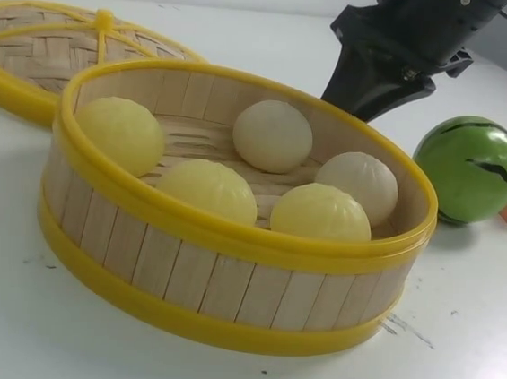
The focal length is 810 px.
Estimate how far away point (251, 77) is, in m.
0.55
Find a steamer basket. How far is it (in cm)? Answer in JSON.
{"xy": [236, 244], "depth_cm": 37.2}
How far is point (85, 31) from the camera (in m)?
0.62
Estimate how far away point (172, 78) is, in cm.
53.2
